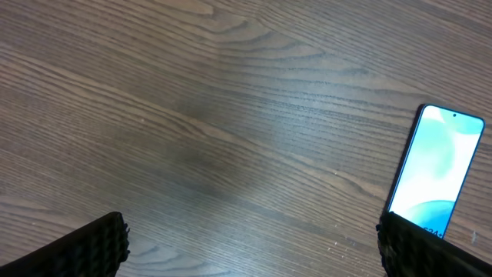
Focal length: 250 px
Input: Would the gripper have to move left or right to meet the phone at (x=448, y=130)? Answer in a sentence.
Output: That's right.
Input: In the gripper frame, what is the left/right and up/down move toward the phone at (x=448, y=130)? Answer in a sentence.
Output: You'd move 23.1 cm right and 4.3 cm down.
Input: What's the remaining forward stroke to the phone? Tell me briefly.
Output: About 18.8 cm.
